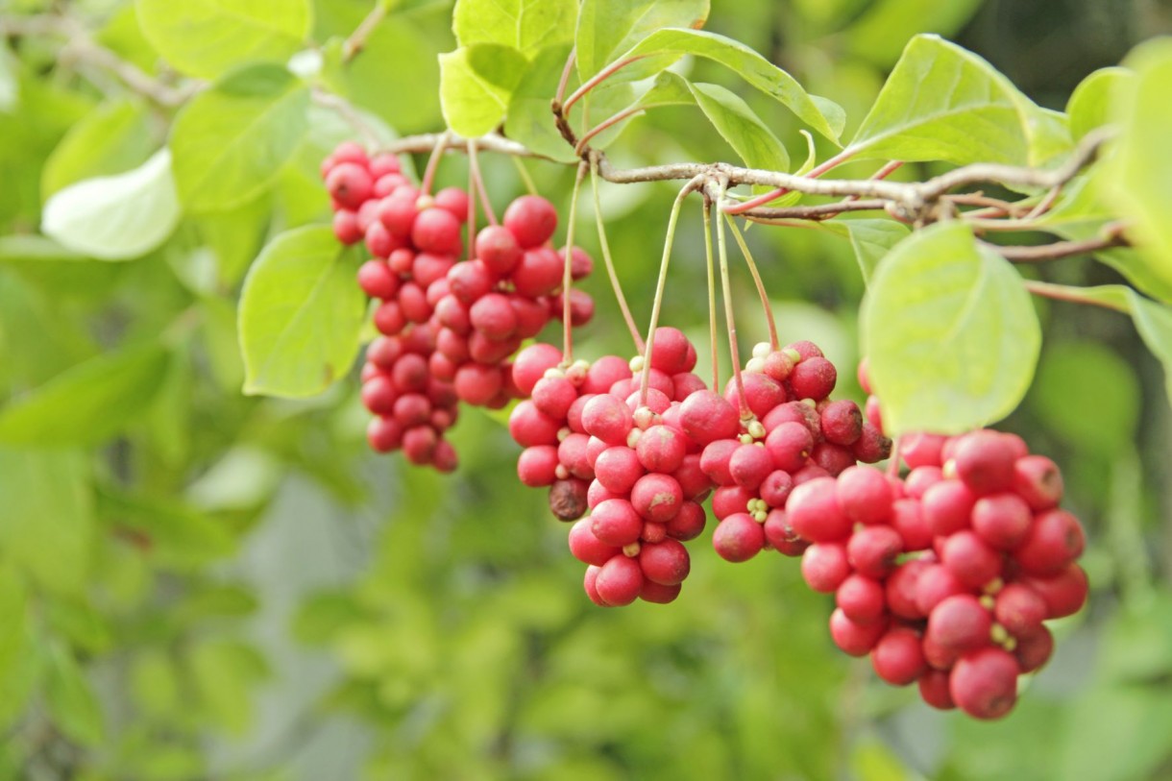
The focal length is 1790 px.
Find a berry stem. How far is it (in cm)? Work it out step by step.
Pixel: (660, 288)
Edge pixels: (639, 403), (697, 176)
Apparent span = sqrt((697 - 639)^2 + (403 - 176)^2) = 234 px
True span: about 3.3 cm
Depth = focal length * true span / apparent span = 1790 * 3.3 / 234 = 25.2 cm
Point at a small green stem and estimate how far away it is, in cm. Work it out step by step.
Pixel: (728, 308)
Edge pixels: (720, 184), (744, 419)
Apparent span = sqrt((744 - 720)^2 + (419 - 184)^2) = 236 px
True span: about 3.3 cm
Depth = focal length * true span / apparent span = 1790 * 3.3 / 236 = 25.0 cm
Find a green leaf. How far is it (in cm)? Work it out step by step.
Pixel: (746, 72)
Edge pixels: (650, 35), (845, 118)
Apparent span = sqrt((845 - 650)^2 + (118 - 35)^2) = 212 px
True span: about 3.1 cm
Depth = focal length * true span / apparent span = 1790 * 3.1 / 212 = 26.2 cm
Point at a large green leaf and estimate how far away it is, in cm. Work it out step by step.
Pixel: (955, 112)
Edge pixels: (875, 101), (1065, 132)
Apparent span = sqrt((1065 - 875)^2 + (132 - 101)^2) = 193 px
True span: about 2.6 cm
Depth = focal length * true span / apparent span = 1790 * 2.6 / 193 = 24.1 cm
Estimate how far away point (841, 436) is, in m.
0.25
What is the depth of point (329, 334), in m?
0.32
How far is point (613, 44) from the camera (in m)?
0.28
